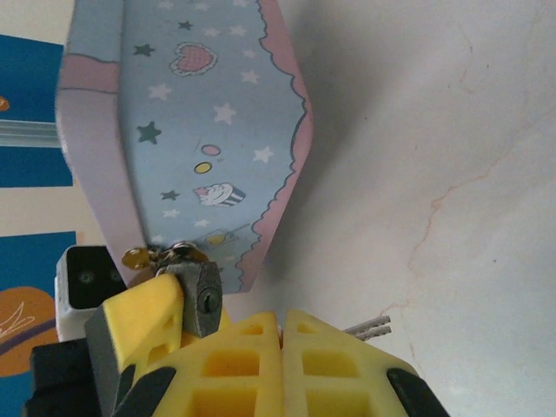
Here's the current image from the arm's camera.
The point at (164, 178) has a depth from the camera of 12 cm.
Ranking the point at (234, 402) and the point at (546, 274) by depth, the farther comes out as the point at (546, 274).
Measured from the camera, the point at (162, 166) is 12 cm away.
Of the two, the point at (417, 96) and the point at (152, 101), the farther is the point at (417, 96).
